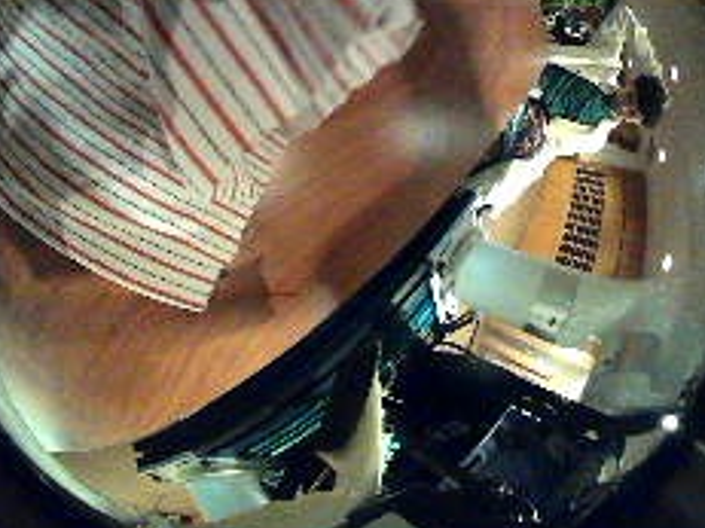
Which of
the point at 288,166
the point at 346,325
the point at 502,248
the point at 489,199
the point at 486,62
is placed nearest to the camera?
the point at 288,166

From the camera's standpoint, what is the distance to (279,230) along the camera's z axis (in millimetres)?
79

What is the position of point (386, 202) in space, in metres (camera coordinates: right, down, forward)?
(0.016, -0.028, 0.106)

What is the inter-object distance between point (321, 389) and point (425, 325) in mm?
173

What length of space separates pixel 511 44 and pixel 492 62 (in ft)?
0.269

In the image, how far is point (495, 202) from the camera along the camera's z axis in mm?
619

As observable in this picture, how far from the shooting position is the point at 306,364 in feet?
0.779

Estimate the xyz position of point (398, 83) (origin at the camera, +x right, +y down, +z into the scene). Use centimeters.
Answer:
(2.2, -7.7, 8.0)

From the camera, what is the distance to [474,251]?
0.967 feet

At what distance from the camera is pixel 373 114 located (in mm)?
80

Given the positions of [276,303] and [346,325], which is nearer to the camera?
[276,303]

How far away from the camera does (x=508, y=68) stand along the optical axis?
5.81 inches

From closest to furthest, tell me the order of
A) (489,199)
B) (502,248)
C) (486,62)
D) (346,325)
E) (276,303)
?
(276,303)
(486,62)
(346,325)
(502,248)
(489,199)

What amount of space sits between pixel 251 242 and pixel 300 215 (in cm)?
2.0

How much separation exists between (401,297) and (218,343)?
0.212 meters

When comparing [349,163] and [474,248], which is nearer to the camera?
[349,163]

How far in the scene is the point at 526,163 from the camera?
1.719ft

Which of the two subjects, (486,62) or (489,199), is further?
(489,199)

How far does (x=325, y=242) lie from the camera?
9.4cm

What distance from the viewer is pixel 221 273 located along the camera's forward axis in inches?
2.86

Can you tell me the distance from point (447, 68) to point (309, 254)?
0.127m

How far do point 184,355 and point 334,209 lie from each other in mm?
84

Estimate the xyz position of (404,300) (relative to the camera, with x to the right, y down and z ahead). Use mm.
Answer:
(59, 44, 275)
